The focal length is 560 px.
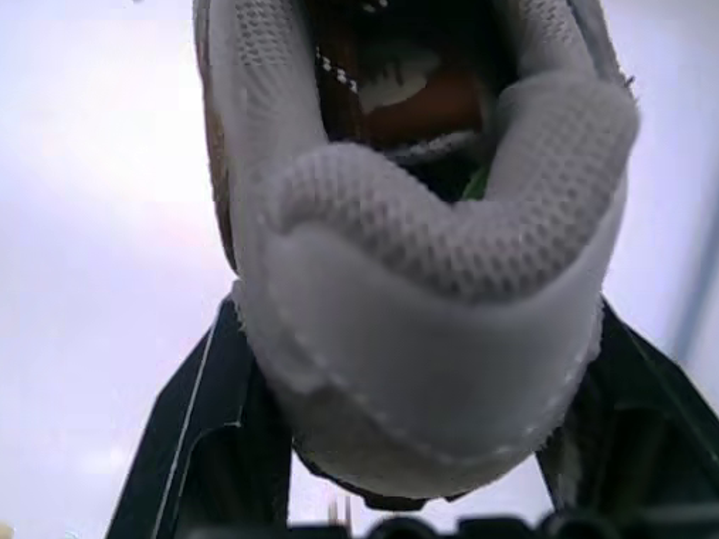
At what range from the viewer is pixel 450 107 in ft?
0.270

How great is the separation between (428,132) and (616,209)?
0.031 m

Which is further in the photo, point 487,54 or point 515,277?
point 487,54

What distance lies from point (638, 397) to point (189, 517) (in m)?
0.054

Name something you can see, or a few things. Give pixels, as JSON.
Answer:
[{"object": "small grey mesh shoe", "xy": [424, 214]}]

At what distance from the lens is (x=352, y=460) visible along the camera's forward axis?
70mm

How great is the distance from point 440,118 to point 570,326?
36mm

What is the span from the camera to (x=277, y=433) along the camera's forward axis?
0.234 ft

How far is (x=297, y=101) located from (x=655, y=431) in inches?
2.34

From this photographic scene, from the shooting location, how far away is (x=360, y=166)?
0.191ft

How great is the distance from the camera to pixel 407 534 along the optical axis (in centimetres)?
5.6

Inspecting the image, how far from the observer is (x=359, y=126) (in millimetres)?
80

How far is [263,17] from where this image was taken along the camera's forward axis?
0.235 ft

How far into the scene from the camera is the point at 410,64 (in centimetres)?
8.4

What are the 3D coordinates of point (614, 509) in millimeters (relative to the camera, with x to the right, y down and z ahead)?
(32, 30, 70)

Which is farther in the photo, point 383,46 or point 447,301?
point 383,46

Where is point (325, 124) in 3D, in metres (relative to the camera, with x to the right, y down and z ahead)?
(-0.005, -0.021, 0.078)
